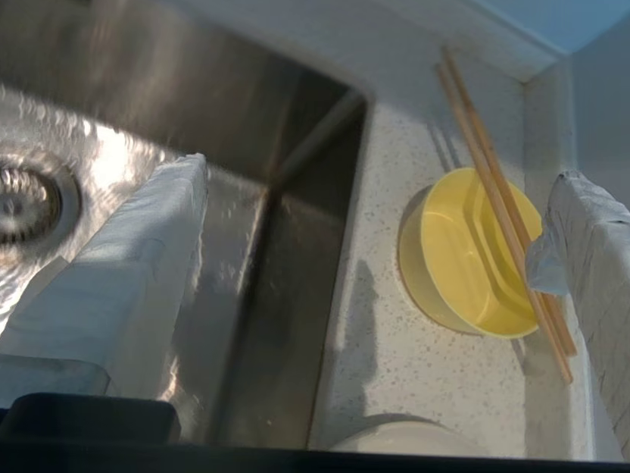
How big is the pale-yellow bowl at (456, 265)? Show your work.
True size ≈ 10.3 cm
Endpoints: (427, 194), (484, 334)
Size in pixels = √((484 - 427)² + (334 - 194)²) = 151 px
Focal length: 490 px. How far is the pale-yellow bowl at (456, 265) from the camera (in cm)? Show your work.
Depth = focal length × true size / size in pixels = 490 × 10.3 / 151 = 33.4 cm
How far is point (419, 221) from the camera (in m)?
0.330
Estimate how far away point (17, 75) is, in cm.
43.3
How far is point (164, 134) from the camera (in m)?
0.479
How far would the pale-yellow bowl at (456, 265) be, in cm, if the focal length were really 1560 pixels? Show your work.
Depth = focal length × true size / size in pixels = 1560 × 10.3 / 151 = 106.4 cm
